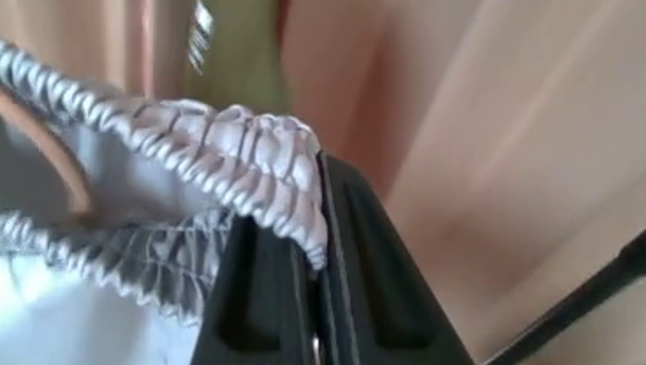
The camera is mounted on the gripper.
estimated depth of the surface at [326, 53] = 62 cm
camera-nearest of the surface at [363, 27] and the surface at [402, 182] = The surface at [363, 27]
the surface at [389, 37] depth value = 58 cm
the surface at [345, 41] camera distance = 60 cm
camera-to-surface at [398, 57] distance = 59 cm
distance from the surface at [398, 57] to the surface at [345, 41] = 6 cm
